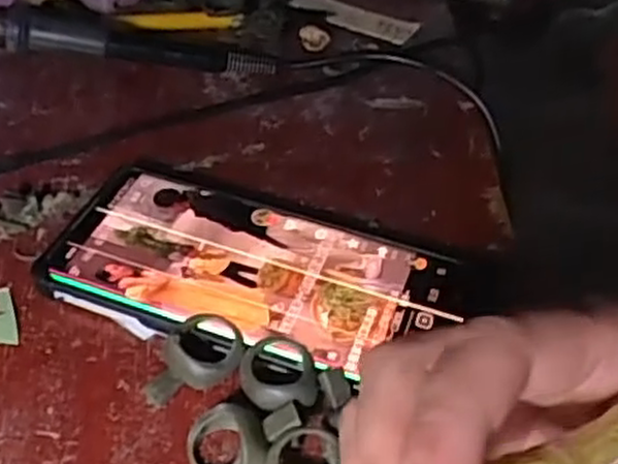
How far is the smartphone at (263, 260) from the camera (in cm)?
30.4
